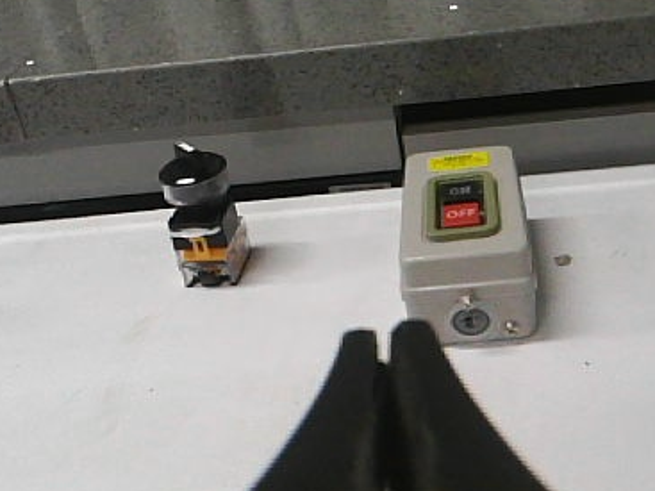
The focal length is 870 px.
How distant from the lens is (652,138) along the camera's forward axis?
1.612 ft

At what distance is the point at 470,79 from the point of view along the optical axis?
1.558 ft

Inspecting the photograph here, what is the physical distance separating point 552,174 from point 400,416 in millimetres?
441

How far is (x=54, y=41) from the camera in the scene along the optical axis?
573 millimetres

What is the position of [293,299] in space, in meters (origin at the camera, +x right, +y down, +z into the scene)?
(-0.017, 0.027, 0.452)

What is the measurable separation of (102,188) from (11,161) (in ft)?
0.19

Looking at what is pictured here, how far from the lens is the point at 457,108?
503mm

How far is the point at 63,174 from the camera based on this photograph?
21.97 inches

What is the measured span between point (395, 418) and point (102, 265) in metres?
0.45

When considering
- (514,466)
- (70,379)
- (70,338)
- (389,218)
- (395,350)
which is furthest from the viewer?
(389,218)

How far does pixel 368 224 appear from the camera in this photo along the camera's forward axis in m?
0.50

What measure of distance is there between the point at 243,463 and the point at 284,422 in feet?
0.08

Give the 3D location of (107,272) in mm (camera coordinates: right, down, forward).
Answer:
(-122, 14, 506)

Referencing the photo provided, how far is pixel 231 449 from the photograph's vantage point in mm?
372

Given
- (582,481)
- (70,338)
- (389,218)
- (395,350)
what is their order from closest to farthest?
(395,350) < (582,481) < (70,338) < (389,218)

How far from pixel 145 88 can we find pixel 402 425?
444mm

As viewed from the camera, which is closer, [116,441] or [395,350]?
[395,350]

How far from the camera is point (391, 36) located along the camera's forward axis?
0.48m

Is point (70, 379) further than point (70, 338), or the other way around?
point (70, 338)

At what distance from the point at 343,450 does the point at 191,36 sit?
1.583 feet

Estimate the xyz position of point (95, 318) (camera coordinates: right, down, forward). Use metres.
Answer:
(-0.119, 0.037, 0.469)

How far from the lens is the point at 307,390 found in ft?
1.29

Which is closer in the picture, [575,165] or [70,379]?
[70,379]
